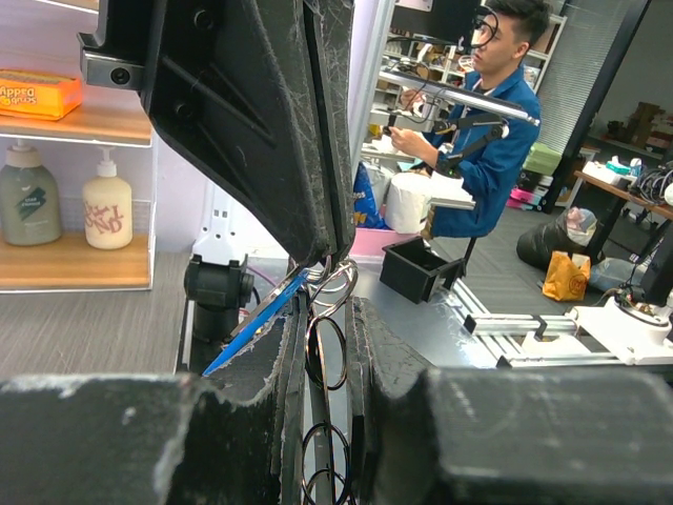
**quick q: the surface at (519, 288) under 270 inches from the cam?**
yes

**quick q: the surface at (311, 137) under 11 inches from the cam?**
yes

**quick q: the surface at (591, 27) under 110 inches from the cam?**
no

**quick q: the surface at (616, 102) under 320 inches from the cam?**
yes

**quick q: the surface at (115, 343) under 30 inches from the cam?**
yes

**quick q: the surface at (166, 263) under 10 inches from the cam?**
no

